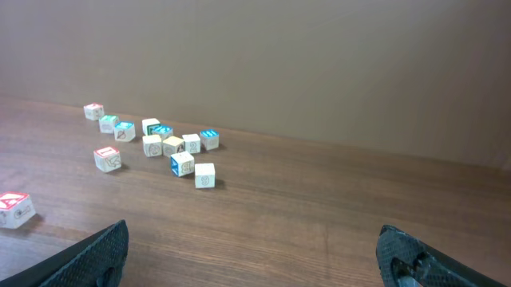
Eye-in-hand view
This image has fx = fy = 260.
Would the gripper still be short of the small wooden letter cube @ x=17, y=206 after advancing 40 cm in the direction it points?
A: No
B: Yes
Answer:
A: No
Should the hand be moved left or right to match up with the small wooden letter cube @ x=17, y=206?
A: left
B: right
Answer:
A: left
